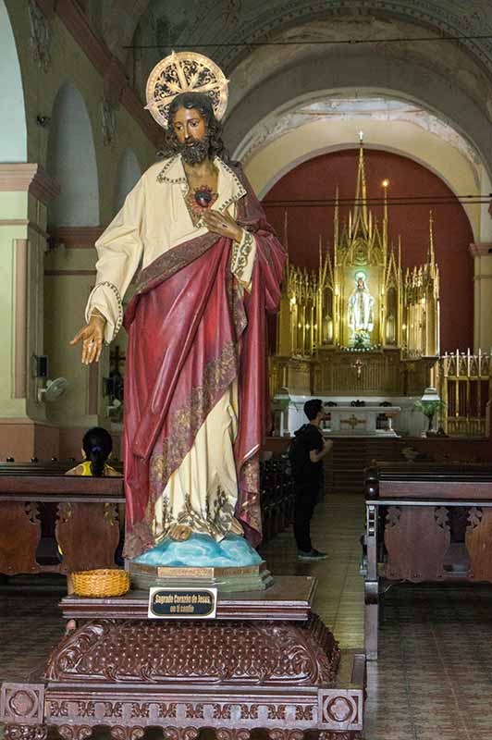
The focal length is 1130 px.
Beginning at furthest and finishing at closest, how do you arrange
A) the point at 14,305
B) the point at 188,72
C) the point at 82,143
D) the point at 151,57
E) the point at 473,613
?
the point at 151,57
the point at 82,143
the point at 14,305
the point at 473,613
the point at 188,72

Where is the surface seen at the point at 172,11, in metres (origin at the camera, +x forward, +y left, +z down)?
(19.03, 1.24, -6.06)

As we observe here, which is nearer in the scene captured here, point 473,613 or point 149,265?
point 149,265

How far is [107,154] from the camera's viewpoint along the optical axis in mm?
16469

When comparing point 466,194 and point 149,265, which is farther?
point 466,194

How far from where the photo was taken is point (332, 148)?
28109 millimetres

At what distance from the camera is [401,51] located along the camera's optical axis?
73.9ft

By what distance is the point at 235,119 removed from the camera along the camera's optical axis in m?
23.5

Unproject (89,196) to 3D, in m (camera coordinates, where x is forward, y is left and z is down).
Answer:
(15.86, 2.21, -2.44)

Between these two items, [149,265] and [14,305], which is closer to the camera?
[149,265]

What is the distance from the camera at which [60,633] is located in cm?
668

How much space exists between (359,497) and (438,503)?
14.2m

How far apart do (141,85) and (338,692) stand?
52.6 feet

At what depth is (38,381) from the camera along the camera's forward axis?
12.9 meters

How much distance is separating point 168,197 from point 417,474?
444cm

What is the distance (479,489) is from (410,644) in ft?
3.24

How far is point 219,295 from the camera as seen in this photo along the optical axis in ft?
15.2

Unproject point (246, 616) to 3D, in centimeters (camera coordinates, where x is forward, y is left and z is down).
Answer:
(411, 0, 90)

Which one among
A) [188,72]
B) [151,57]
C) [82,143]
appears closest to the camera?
[188,72]

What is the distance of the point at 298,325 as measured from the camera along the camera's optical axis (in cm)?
2633

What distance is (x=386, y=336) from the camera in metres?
26.3

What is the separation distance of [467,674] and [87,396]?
402 inches

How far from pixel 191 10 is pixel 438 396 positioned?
1063cm
